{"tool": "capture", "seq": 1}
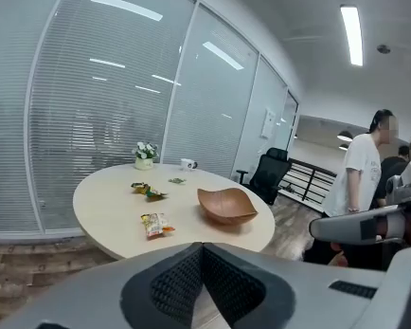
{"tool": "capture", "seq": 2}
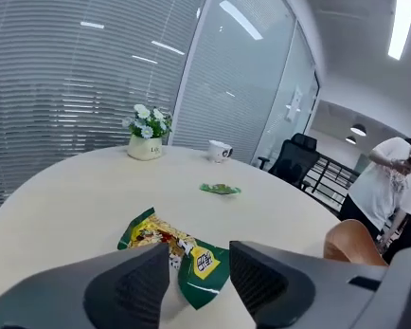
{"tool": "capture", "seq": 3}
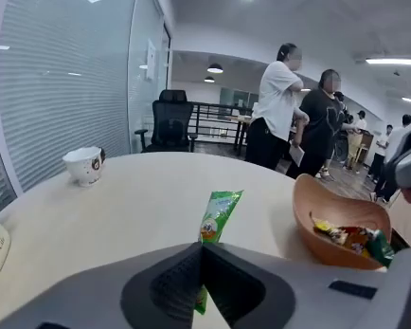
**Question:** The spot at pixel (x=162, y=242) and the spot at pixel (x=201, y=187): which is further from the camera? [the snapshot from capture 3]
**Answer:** The spot at pixel (x=201, y=187).

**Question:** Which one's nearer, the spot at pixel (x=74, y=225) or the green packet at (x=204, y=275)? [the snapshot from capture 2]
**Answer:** The green packet at (x=204, y=275).

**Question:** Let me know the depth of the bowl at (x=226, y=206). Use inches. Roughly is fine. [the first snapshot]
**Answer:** 24 inches.

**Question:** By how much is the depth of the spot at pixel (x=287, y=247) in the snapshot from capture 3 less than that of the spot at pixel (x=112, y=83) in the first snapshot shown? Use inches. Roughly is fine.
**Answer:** 26 inches.

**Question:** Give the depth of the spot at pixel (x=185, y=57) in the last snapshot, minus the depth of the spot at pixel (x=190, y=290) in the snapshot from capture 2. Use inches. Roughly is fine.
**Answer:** 112 inches.

